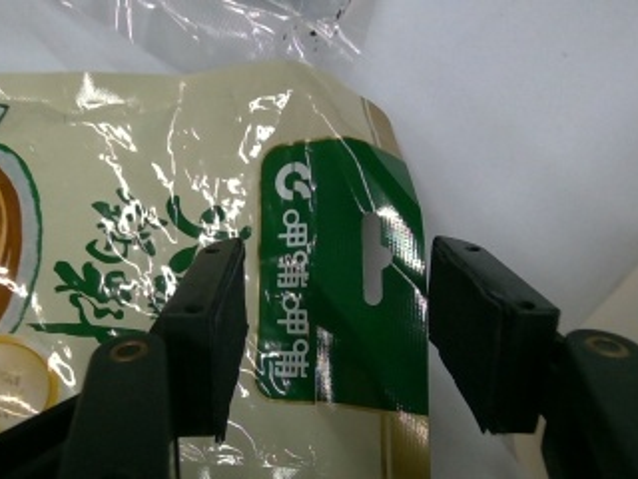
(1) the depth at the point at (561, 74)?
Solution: 155 millimeters
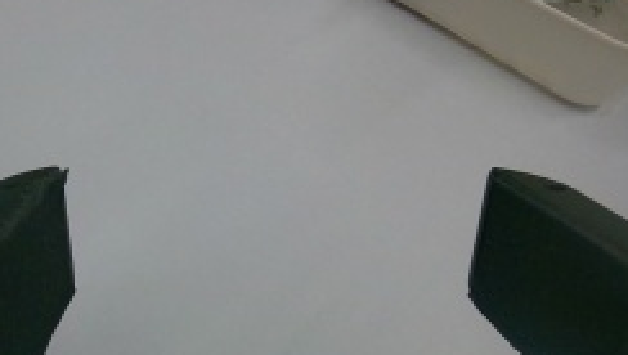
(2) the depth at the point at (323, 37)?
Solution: 377 millimeters
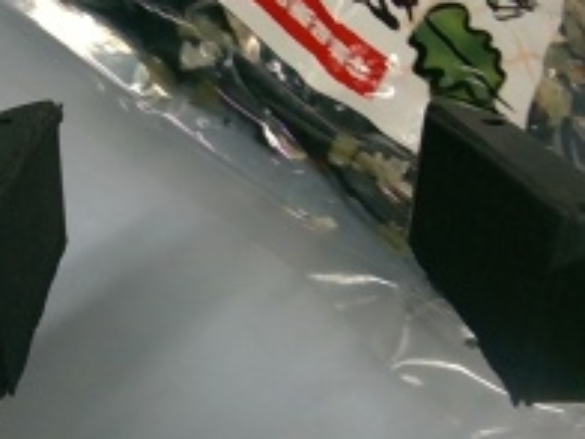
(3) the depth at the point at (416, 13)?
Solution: 156 millimeters
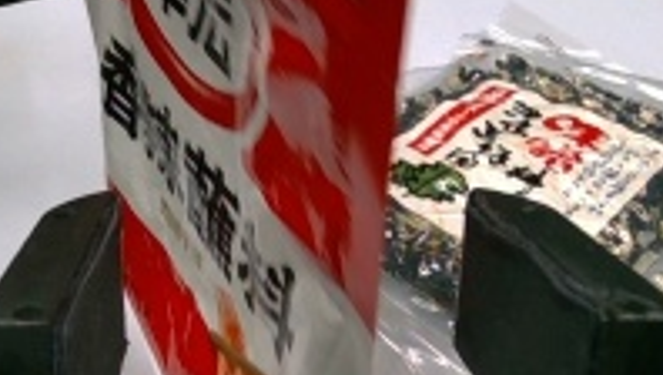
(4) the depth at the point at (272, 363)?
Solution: 148 millimeters
